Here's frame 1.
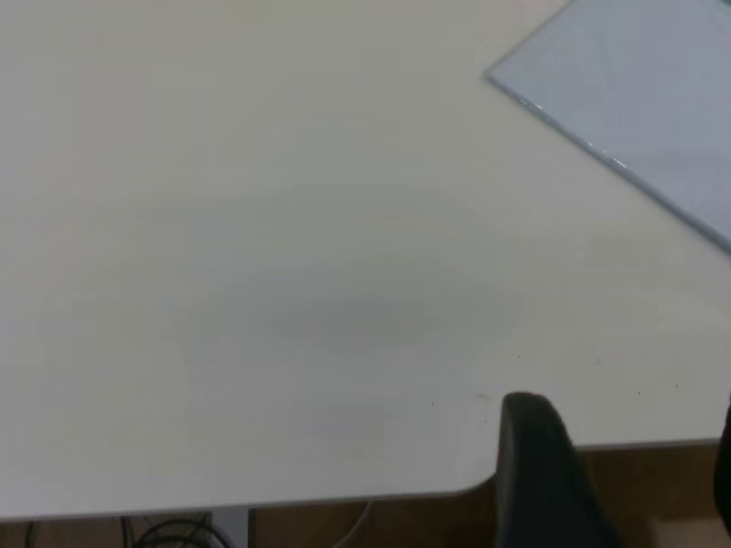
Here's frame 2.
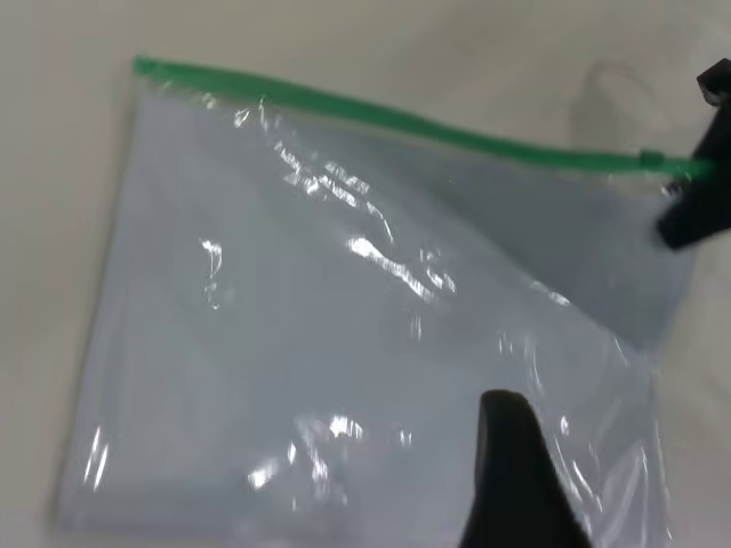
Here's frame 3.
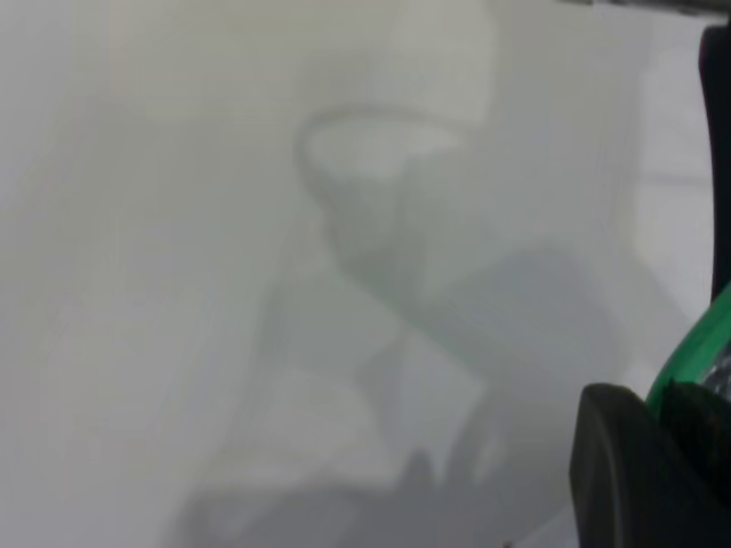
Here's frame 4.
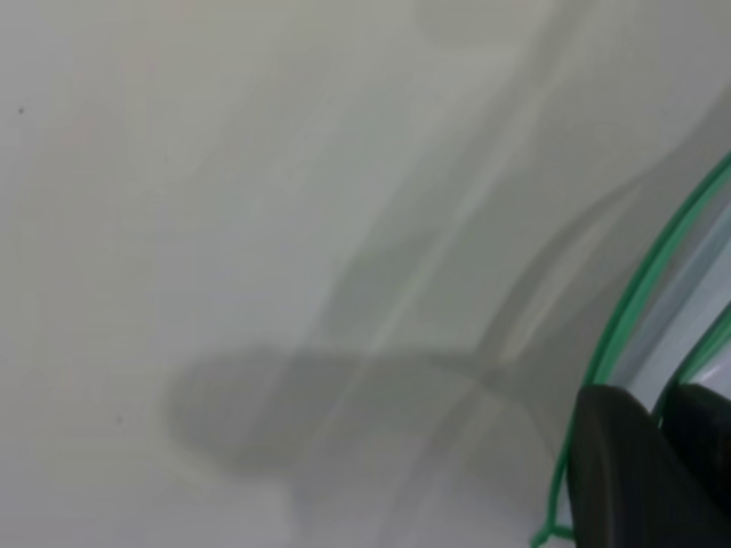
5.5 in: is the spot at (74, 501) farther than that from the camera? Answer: Yes
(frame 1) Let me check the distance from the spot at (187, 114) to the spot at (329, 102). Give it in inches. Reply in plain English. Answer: The Euclidean distance from the spot at (187, 114) to the spot at (329, 102) measures 4.6 in.
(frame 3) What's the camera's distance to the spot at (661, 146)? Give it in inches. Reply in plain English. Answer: Seen from the camera, the spot at (661, 146) lies at a depth of 11.3 in.
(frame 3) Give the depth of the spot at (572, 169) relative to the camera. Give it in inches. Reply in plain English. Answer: The depth of the spot at (572, 169) is 11.0 in.
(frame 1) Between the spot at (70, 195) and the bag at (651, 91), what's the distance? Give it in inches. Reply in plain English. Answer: The vector from the spot at (70, 195) to the bag at (651, 91) has a length of 18.6 in.
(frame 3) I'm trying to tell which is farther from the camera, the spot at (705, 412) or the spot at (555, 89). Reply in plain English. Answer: For the spot at (705, 412) versus the spot at (555, 89), the deeper object is the spot at (555, 89).
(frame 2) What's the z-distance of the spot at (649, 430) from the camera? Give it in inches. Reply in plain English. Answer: Measured from the camera, the spot at (649, 430) is 15.0 in away.
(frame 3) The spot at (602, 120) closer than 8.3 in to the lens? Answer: No
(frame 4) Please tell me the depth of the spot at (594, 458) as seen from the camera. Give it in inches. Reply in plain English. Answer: From where the picture was taken, the spot at (594, 458) is about 4.0 in away.
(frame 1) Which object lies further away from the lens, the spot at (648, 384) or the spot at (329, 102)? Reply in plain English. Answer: From the camera's viewpoint, the farther of the spot at (648, 384) and the spot at (329, 102) is the spot at (329, 102).
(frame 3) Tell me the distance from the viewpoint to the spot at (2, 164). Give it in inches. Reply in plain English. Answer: The camera sees the spot at (2, 164) at a depth of 10.2 in.
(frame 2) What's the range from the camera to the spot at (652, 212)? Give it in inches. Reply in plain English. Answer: The camera sees the spot at (652, 212) at a depth of 16.3 in.
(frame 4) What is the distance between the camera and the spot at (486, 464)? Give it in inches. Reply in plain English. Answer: Along the camera's viewing axis, the spot at (486, 464) is 8.0 in out.
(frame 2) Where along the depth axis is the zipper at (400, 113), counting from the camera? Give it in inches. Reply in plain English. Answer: From the lens, the zipper at (400, 113) is about 15.7 in away.
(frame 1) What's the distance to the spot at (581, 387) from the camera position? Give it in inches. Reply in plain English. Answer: The camera is separated from the spot at (581, 387) by 18.9 in.
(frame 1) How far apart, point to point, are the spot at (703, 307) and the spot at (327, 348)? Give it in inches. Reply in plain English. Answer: The distance of the spot at (703, 307) from the spot at (327, 348) is about 10.6 in.
